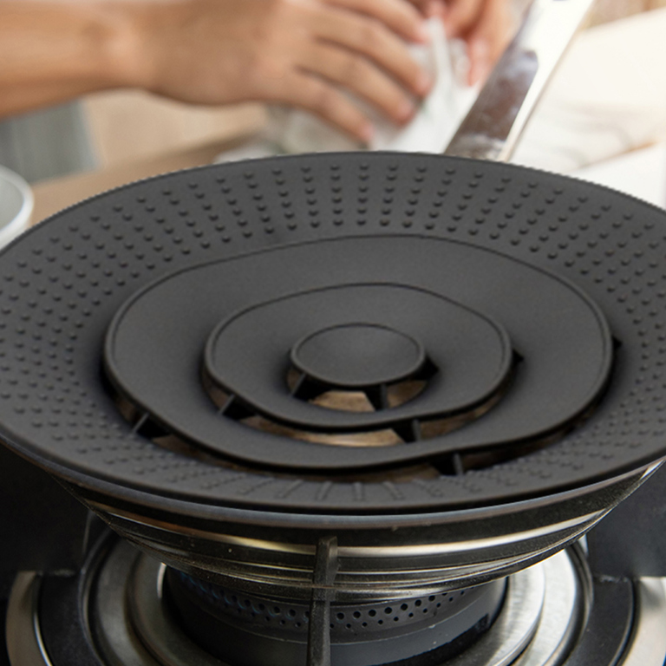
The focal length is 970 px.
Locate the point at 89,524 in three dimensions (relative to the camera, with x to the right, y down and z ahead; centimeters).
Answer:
(-12, 10, 49)

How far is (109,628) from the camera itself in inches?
18.0

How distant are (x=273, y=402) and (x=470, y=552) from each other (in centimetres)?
11

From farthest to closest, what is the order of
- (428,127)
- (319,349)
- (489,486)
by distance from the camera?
(428,127)
(319,349)
(489,486)

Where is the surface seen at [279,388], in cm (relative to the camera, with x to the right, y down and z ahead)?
(-2, 2, 41)

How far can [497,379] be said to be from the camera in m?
0.40

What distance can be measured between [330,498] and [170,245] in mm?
222

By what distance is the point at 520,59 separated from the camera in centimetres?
63

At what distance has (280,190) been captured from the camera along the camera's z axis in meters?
0.51

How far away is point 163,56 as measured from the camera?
987 mm

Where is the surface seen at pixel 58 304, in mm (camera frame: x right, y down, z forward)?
(-122, -13, 430)

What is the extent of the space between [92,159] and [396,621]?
3.70ft

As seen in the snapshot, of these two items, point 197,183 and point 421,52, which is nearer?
point 197,183

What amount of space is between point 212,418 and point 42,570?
0.16 m

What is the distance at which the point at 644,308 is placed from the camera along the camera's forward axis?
0.42 metres

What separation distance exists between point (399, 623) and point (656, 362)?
0.50ft

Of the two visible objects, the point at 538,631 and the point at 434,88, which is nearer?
the point at 538,631

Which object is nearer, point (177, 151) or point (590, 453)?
point (590, 453)

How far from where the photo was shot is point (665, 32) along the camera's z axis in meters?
1.06

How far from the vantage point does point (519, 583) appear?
473mm

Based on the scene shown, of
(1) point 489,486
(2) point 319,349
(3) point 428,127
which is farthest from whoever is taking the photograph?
(3) point 428,127

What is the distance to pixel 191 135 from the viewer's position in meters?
2.72

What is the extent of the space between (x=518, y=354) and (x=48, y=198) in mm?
611
